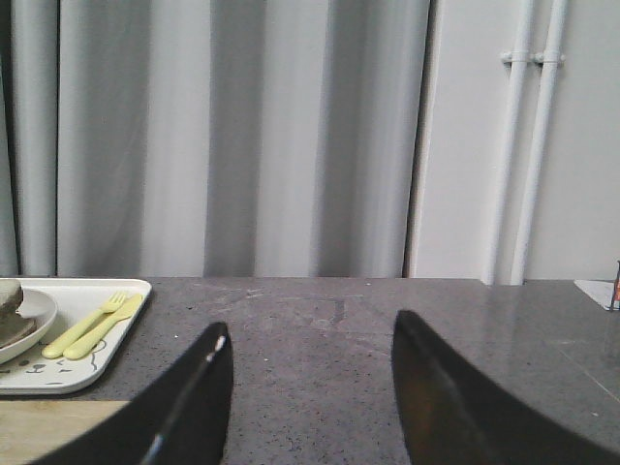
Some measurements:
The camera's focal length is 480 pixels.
- Do I correct left or right to get aligned with the wooden cutting board near column 35, row 426?
- left
- What's the along-axis gap between the gripper tips and the wooden cutting board near column 35, row 426?
- 19.9 centimetres
- Vertically, in the tool's frame, how far is it from the tool tip's line to the wooden cutting board near column 35, row 426?
- down by 21.5 centimetres
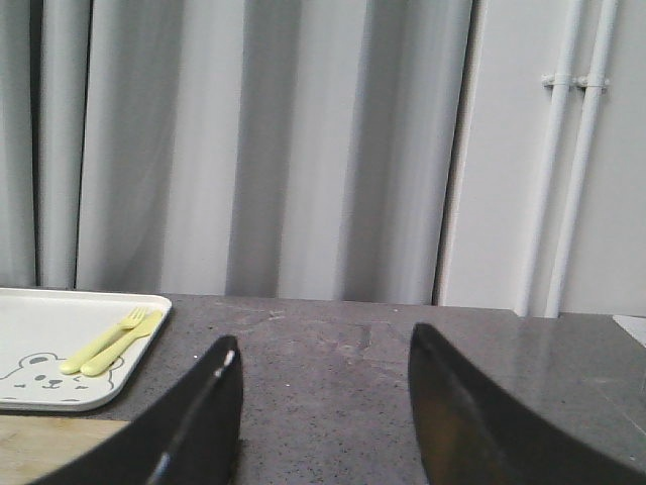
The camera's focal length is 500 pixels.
- Do I correct left or right to get aligned with the wooden cutting board near column 36, row 445?
- left
- What's the along-axis gap between the gripper tips and the wooden cutting board near column 36, row 445?
- 20.2 centimetres
- Vertically, in the tool's frame, how far is it from the tool tip's line to the wooden cutting board near column 36, row 445?
- down by 21.7 centimetres
